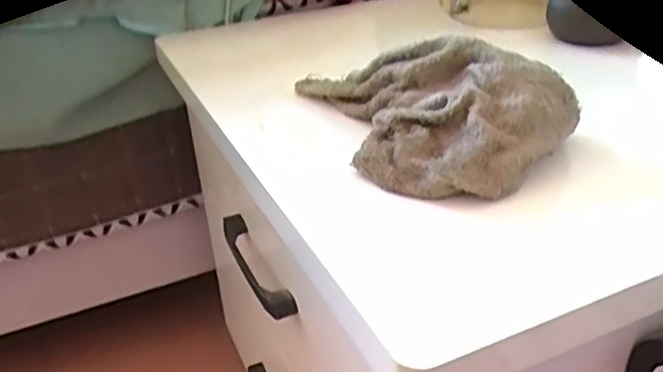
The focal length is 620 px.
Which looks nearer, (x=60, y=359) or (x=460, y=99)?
(x=460, y=99)

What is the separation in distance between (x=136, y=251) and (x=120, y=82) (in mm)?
242

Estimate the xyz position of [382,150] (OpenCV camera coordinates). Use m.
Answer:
(0.027, -0.019, 0.328)

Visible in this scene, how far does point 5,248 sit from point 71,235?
0.064 meters

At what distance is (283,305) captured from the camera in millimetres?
412

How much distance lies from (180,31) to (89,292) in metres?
0.352

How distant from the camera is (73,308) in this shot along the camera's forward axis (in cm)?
73.3

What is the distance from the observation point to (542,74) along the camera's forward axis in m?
0.324

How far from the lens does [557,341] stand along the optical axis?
0.243m

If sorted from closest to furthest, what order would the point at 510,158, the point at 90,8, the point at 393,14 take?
the point at 510,158
the point at 90,8
the point at 393,14

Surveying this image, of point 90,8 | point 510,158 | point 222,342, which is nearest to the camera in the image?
point 510,158

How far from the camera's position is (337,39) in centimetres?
68.1

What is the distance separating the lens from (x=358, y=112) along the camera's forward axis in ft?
1.285

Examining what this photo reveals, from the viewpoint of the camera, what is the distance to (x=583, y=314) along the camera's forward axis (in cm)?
24.3

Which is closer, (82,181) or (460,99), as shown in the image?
(460,99)

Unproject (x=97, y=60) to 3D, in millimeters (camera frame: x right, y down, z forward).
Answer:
(-188, -101, 495)

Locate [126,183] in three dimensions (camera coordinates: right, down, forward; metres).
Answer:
(-0.212, -0.003, 0.638)

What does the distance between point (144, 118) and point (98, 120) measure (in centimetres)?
5.5

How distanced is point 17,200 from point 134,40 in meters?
0.195

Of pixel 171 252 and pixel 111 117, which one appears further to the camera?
pixel 171 252

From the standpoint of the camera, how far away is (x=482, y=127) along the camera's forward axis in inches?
12.28

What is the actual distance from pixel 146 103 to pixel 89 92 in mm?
91

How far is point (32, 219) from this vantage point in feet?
2.049
